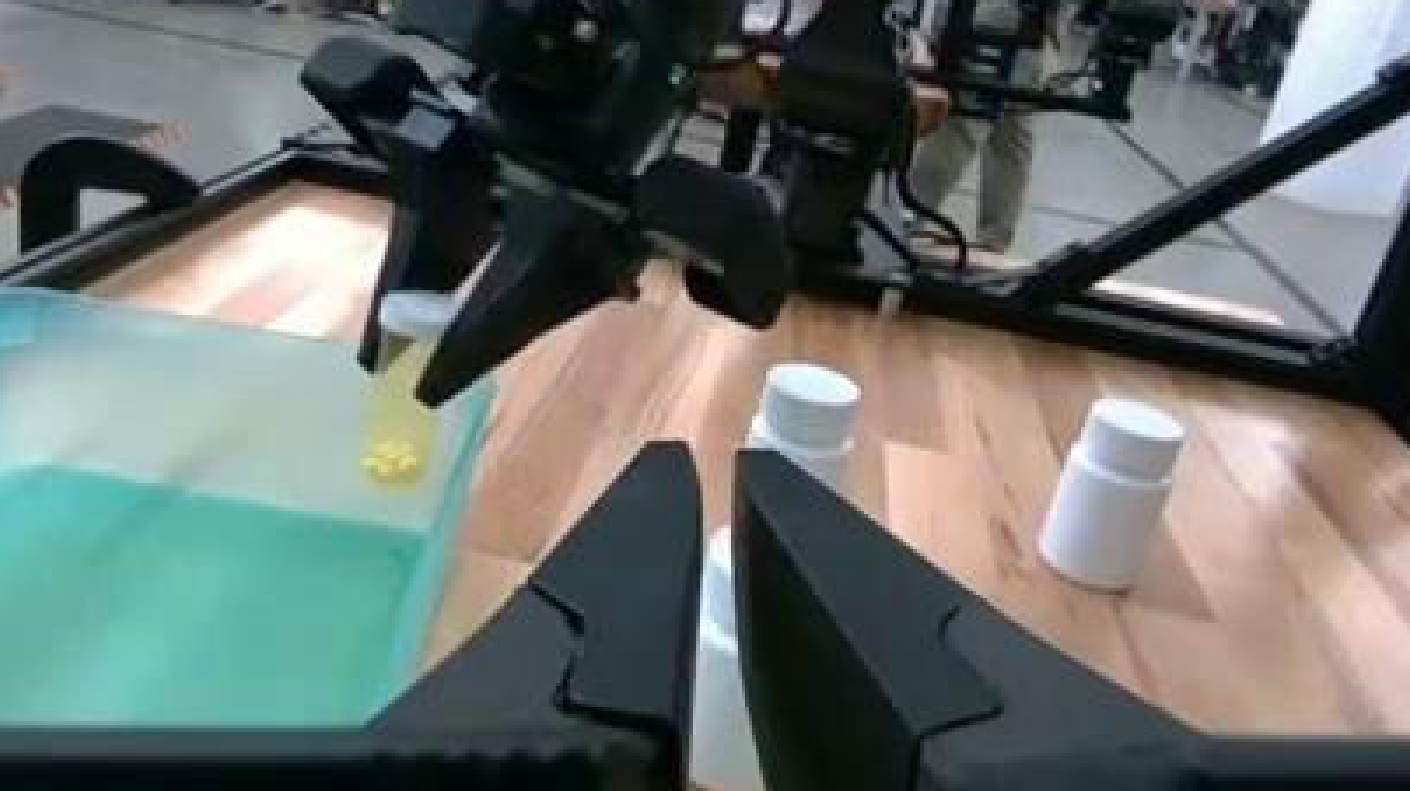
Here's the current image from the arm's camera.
If air were blown at the small yellowish bottle @ 414,313 from the outside inward toward the photo's middle, which way would the small yellowish bottle @ 414,313 be pushed, left or right?
Right.
Which should a helper touch first if told to work through the objects from left to right in this photo, the small yellowish bottle @ 414,313 or the white bottle @ 1114,491?
The small yellowish bottle.
